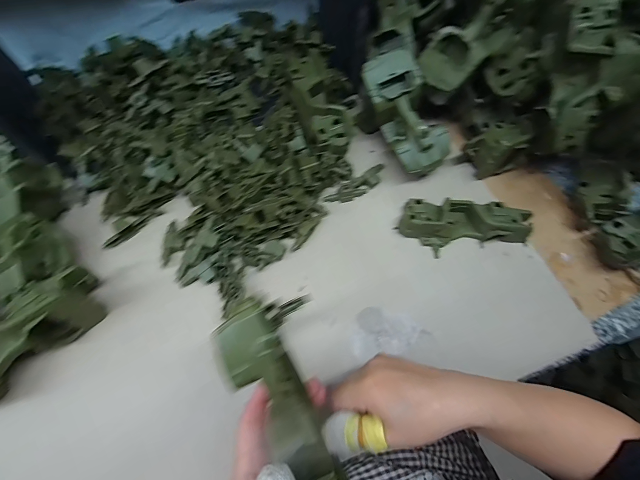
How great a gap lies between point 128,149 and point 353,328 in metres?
0.410

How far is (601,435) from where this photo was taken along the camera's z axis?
26.3 cm

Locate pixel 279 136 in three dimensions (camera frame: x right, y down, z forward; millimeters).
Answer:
(-64, -165, 477)

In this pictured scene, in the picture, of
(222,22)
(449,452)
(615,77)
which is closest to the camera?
(615,77)

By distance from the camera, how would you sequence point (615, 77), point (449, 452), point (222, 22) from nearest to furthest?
point (615, 77)
point (449, 452)
point (222, 22)

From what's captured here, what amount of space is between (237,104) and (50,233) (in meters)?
0.315

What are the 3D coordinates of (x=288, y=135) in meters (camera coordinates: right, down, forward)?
(-0.050, -0.166, 0.474)

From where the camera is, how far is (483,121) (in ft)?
1.529

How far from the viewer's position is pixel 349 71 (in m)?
0.520

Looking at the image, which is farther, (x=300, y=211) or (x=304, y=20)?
(x=304, y=20)

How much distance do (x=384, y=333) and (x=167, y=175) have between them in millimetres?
366

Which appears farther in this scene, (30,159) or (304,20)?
(304,20)

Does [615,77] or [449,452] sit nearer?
[615,77]

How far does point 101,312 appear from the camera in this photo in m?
0.372

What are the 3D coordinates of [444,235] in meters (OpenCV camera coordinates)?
(0.172, -0.007, 0.410)

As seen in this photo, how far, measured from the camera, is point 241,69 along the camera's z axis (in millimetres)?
537

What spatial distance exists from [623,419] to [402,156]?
1.212ft

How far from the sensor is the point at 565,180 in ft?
1.640

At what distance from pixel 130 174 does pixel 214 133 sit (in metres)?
0.133

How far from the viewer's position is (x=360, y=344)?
0.363 meters

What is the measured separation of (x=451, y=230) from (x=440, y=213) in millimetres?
32

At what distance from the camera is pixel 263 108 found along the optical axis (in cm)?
51.8

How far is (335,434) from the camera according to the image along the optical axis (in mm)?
251
